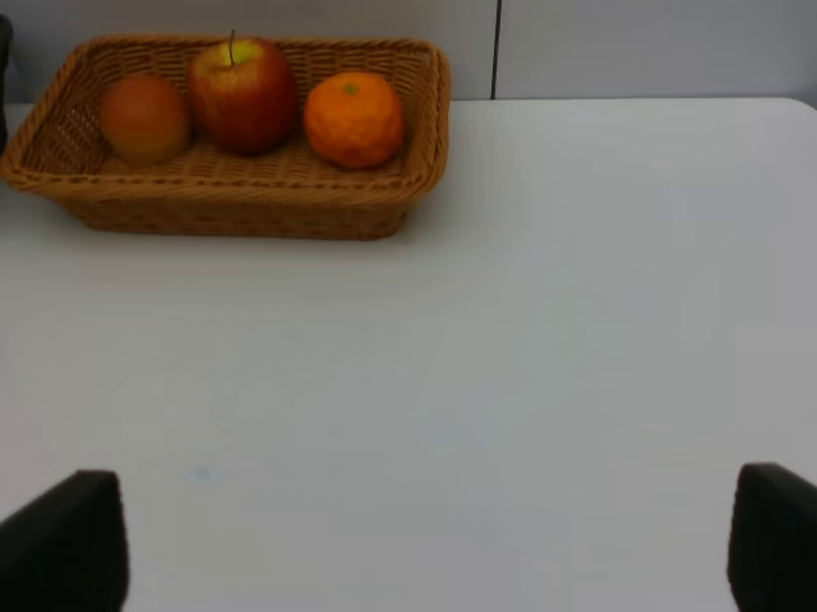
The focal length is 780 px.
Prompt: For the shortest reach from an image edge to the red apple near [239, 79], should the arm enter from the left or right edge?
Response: left

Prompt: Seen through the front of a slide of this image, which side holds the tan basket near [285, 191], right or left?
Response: left

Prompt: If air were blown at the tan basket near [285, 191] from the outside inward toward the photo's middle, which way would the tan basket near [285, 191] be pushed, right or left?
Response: right

